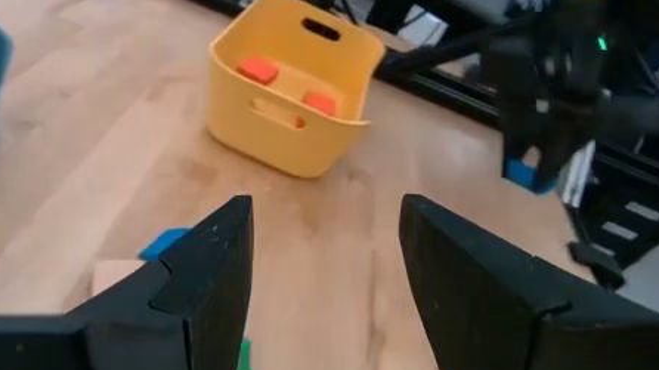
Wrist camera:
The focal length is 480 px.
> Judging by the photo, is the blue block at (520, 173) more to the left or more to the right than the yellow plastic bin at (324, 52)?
right
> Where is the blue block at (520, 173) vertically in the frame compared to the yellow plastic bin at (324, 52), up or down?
down
